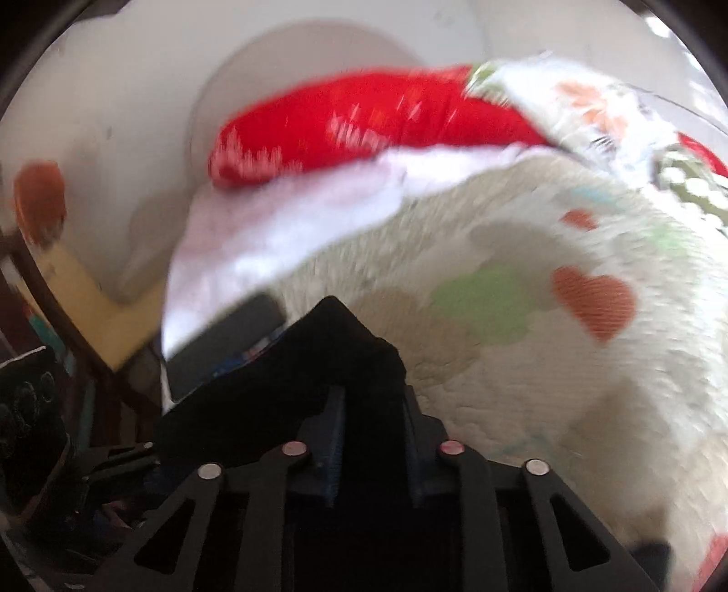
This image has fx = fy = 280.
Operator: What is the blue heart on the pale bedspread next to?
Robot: The heart is red-orange, not blue; it's next to a green patch.
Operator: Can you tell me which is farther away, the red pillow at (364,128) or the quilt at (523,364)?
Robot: the red pillow
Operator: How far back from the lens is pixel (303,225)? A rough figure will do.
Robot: 433 mm
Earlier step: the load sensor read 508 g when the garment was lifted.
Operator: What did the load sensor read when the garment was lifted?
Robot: It read 508 g.
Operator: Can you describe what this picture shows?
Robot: A gripper reaches toward dark fabric on a bed with a pale, heart-patterned cover, with colourful pillows along the far side.
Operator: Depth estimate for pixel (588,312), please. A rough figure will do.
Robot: 180 mm
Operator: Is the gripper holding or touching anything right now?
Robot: It seems to be at a piece of black cloth, though whether it has a firm grip isn't clear.
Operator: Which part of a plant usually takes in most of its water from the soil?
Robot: The roots
